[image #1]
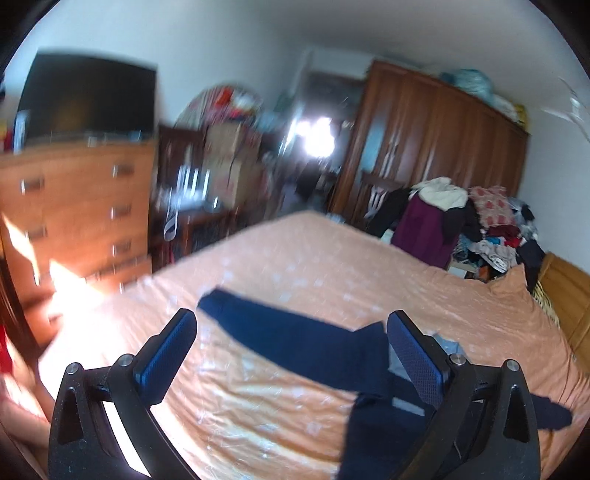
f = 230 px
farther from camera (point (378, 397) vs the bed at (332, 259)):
The bed at (332, 259).
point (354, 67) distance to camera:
2123 mm.
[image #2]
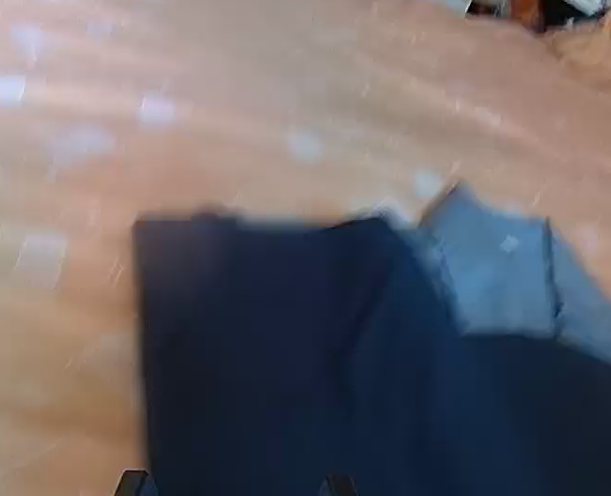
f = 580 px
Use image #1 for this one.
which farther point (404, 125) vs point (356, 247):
Point (404, 125).
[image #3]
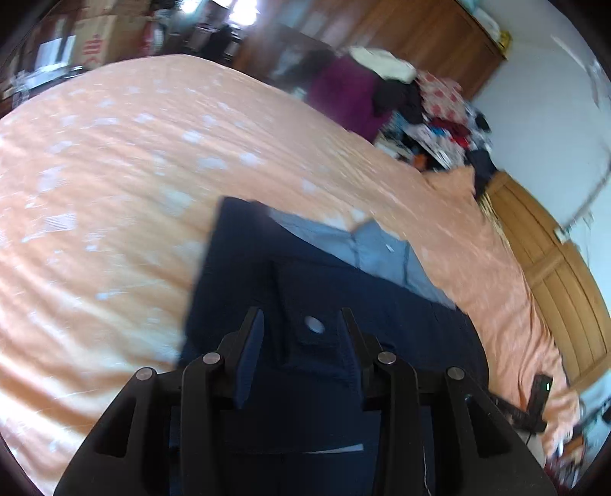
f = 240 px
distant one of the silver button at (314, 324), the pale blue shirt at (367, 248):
The pale blue shirt.
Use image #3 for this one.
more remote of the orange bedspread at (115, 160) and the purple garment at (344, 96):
The purple garment.
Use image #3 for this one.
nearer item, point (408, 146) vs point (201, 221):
Point (201, 221).
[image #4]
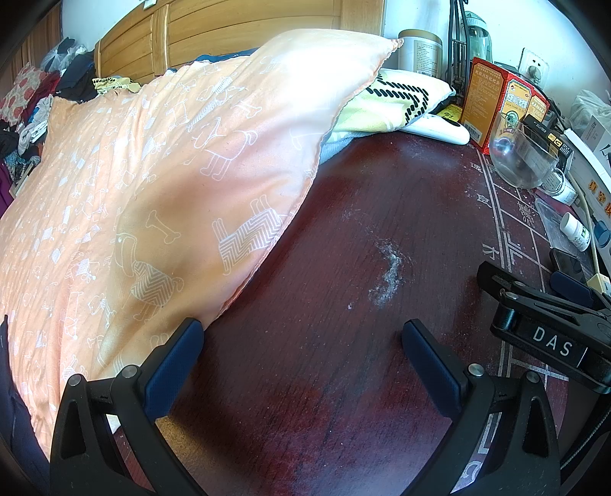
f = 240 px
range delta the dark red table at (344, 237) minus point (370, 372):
49 mm.
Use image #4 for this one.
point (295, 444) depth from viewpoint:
87 mm.
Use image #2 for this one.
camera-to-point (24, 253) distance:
221 mm.
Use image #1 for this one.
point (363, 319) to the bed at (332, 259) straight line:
420 mm.
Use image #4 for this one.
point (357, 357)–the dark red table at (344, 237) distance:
79 mm.
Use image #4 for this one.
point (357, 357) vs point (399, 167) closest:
Point (357, 357).
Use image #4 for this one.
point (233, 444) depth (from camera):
85 mm.
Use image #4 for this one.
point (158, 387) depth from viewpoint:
63 mm.
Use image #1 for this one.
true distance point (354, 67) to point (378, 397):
3206 mm.
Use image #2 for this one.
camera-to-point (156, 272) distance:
237 mm.
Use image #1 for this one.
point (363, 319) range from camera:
625 mm.
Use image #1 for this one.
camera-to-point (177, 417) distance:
235 mm.
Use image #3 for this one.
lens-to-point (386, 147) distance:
1309 mm.
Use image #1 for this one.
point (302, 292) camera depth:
675 mm.
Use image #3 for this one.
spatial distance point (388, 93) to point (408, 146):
406 mm.
